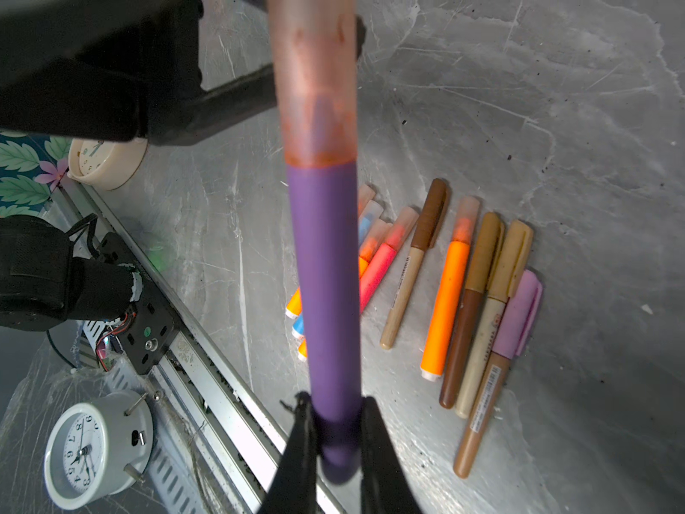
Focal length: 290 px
Question: Guess how far the white alarm clock near (93, 446) is from the lens. Give it in inches. Roughly is fine.
Answer: approx. 10 in

Question: Give the depth of the point at (461, 315) relative to the camera. Give it in inches. Roughly is fine.
Answer: approx. 9 in

Question: Relative to the camera, is the point at (352, 233) farther off than the point at (469, 445)? Yes or no?
Answer: no

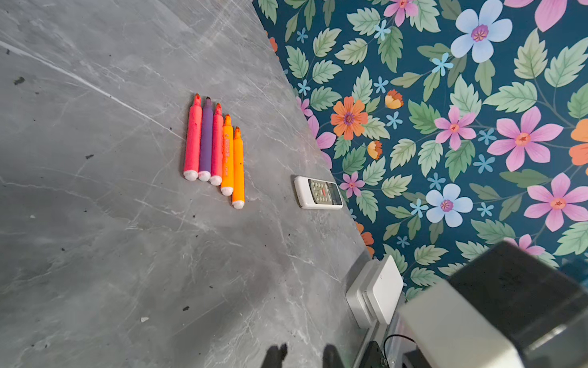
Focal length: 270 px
Question: Guess how far the point at (344, 269) is from the lens. Give it in inches. Roughly is fine.
Answer: approx. 19 in

Question: Give the depth of the point at (450, 247) relative to the camera. Give it in inches. Roughly is fine.
Answer: approx. 22 in

Question: Relative to the camera, is the point at (323, 157) farther off than the remote control near (318, 192)? Yes or no?
Answer: yes

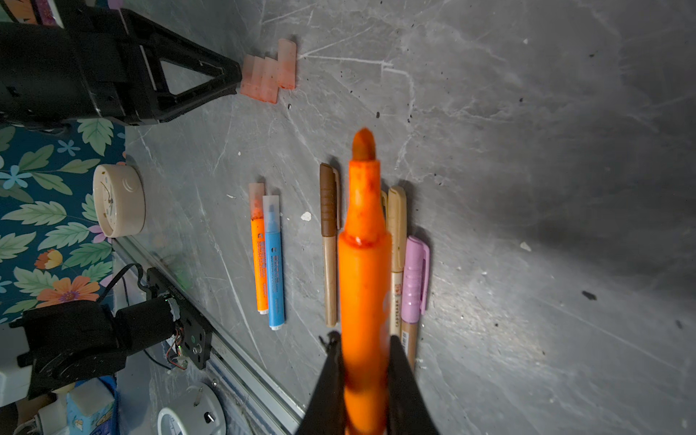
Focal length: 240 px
Question: Guess how far the point at (128, 267) is from the lens. Give it in inches. Roughly is fine.
Answer: approx. 16 in

Question: Give the depth of the point at (483, 348) relative to the camera. Give it in inches. Roughly is fine.
Answer: approx. 6 in

Question: Relative to the camera, is the point at (555, 34) farther off than the point at (247, 229)? Yes or no?
Answer: no

